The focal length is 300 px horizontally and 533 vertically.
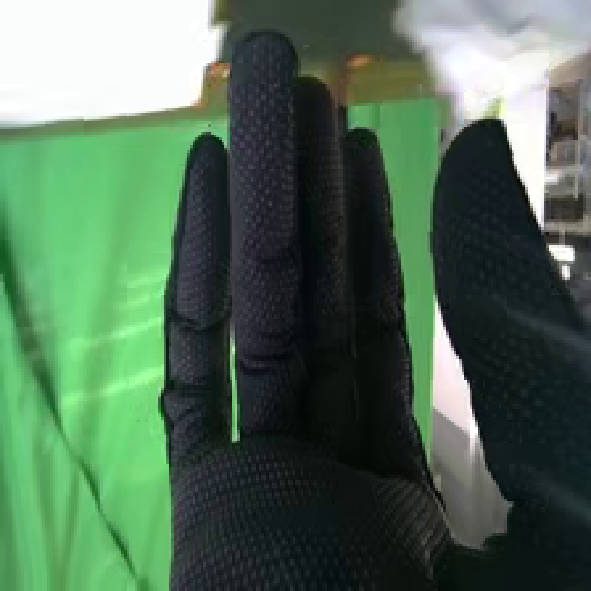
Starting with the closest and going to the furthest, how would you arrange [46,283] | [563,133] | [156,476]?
[46,283], [156,476], [563,133]

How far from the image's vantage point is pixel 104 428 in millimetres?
1086

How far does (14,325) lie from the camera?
3.111 ft

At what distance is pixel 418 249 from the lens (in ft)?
4.54

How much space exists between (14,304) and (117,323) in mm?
286

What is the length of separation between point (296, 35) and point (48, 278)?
113.3cm

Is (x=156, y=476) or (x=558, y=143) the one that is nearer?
(x=156, y=476)

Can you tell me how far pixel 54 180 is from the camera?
953mm

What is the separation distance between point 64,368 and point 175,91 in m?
1.07

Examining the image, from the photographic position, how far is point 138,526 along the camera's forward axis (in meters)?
1.18

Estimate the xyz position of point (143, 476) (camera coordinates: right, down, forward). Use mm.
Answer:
(-610, 405, 1167)

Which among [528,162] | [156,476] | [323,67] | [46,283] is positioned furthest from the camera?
[528,162]

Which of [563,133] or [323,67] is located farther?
[563,133]

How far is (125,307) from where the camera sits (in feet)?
3.50

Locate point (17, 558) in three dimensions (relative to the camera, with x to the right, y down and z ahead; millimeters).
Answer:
(-974, 515, 1029)

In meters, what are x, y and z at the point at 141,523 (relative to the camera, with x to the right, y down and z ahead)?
(-0.629, 0.518, 1.182)

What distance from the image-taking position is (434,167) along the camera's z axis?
4.440ft

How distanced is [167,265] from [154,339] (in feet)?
0.55

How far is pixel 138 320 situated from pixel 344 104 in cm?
97.6

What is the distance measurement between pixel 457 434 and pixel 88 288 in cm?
325.4

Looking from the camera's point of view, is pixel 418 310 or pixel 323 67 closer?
pixel 323 67

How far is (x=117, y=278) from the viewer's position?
1.05 metres

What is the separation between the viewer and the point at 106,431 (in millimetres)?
1092
